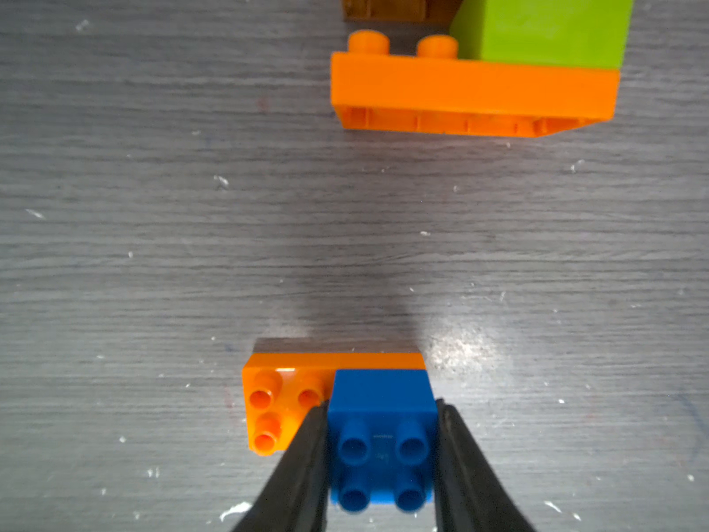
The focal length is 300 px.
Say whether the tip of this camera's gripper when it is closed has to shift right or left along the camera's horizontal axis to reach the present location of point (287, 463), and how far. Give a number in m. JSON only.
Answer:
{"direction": "left", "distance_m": 0.023}

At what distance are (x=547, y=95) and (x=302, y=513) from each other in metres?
0.096

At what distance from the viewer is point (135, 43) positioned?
8.7 centimetres

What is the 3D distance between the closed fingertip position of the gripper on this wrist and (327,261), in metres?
0.052

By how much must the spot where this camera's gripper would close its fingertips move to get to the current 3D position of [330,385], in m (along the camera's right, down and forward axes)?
(-0.015, -0.012, 0.001)

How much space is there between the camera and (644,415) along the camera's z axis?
113 mm

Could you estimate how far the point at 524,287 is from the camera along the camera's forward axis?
10.1 centimetres

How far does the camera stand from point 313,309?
0.106 metres

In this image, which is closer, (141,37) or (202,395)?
(141,37)

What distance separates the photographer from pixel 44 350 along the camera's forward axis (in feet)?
0.368

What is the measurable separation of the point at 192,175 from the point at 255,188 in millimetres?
19

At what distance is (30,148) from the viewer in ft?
0.313

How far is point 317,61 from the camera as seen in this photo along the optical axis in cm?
8.6

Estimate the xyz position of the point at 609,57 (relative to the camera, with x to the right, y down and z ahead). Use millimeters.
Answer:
(53, -40, 56)

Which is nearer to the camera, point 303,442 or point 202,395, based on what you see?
point 303,442

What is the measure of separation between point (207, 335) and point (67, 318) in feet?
0.152

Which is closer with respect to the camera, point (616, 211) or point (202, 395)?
point (616, 211)

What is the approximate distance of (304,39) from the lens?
0.085 m

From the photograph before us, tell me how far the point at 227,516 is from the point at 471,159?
0.160 metres

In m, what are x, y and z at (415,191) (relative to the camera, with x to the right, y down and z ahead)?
(0.020, -0.023, 0.095)

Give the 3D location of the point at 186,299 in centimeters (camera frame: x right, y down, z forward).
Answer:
(-5.7, 1.0, 10.6)

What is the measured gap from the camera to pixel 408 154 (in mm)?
92

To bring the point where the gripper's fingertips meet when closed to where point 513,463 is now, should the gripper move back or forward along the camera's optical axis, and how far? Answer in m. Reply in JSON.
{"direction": "forward", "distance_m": 0.024}

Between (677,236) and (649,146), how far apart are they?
32 millimetres

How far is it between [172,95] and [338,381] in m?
0.092
